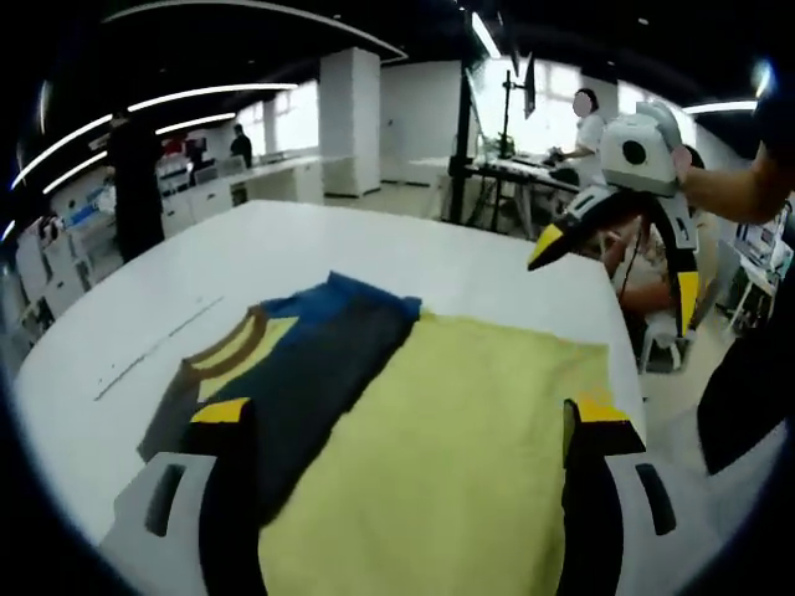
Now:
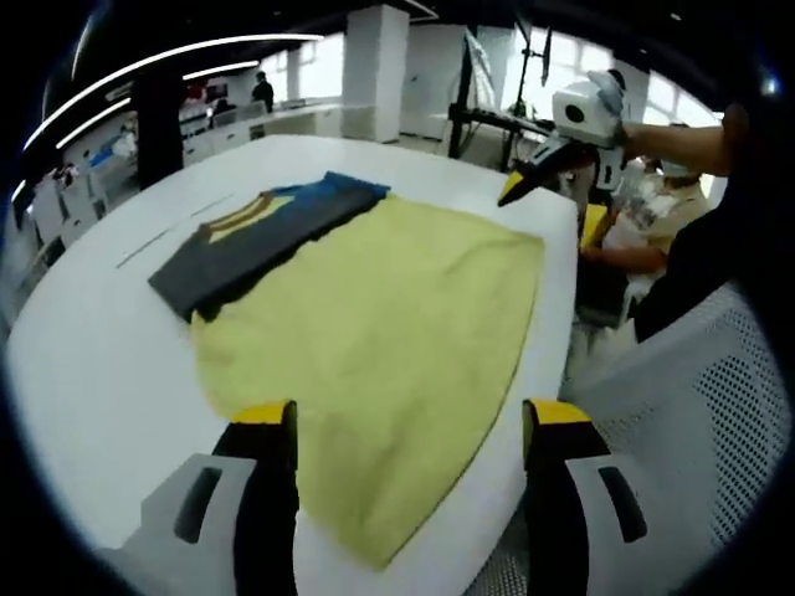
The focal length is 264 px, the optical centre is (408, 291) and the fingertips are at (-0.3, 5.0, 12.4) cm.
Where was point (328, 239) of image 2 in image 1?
[364, 404]
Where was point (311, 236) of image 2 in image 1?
[343, 407]
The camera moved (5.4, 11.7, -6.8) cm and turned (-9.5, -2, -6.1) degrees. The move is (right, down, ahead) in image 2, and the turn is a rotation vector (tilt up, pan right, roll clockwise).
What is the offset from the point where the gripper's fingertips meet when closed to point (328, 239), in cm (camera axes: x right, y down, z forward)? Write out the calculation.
In image 1: (364, 404)
Lens distortion: too large to triangulate
Estimated depth ≈ 28.7 cm
Right of the camera ≈ -9.1 cm
Down from the camera ≈ -6.0 cm
From the fingertips = (right, down, depth) − fingertips = (-9.1, -6.0, 28.7) − (-0.3, 5.0, 12.4) = (-8.8, -11.0, 16.3) cm
Between the fingers? no
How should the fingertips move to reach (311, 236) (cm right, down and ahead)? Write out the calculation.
In image 1: (343, 407)
Lens distortion: too large to triangulate
Estimated depth ≈ 28.3 cm
Right of the camera ≈ -11.1 cm
Down from the camera ≈ -6.3 cm
From the fingertips = (right, down, depth) − fingertips = (-11.1, -6.3, 28.3) − (-0.3, 5.0, 12.4) = (-10.8, -11.3, 15.9) cm
Between the fingers? no
